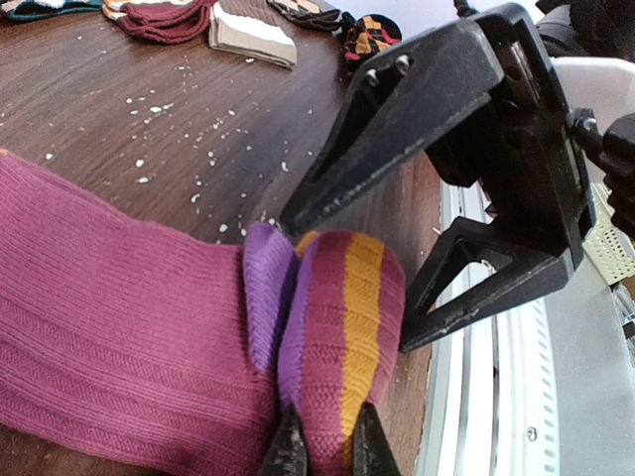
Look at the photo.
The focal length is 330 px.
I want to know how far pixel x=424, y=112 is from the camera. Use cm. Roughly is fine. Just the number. 8
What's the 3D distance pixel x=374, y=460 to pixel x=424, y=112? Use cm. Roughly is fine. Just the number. 8
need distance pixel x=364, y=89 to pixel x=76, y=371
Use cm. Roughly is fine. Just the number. 13
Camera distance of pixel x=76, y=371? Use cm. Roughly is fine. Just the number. 7
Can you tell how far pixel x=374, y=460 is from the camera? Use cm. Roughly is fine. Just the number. 6
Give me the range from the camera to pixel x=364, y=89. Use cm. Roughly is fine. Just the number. 11
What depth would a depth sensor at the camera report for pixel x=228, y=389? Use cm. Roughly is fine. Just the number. 9
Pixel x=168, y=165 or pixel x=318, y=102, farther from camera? pixel x=318, y=102
